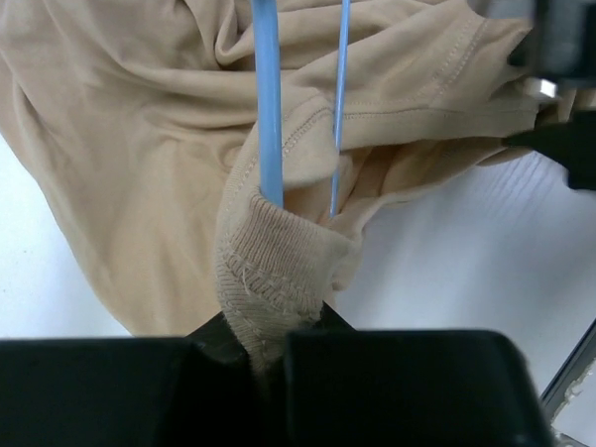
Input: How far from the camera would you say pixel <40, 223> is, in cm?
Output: About 31.0 cm.
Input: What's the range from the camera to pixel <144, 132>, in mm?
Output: It's roughly 277 mm from the lens.
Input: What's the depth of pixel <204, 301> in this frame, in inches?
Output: I'd estimate 10.9 in.
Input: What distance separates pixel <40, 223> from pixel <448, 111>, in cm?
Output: It's about 31.0 cm.
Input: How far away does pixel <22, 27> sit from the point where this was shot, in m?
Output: 0.248 m from the camera.
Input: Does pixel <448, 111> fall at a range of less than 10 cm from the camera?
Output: Nope
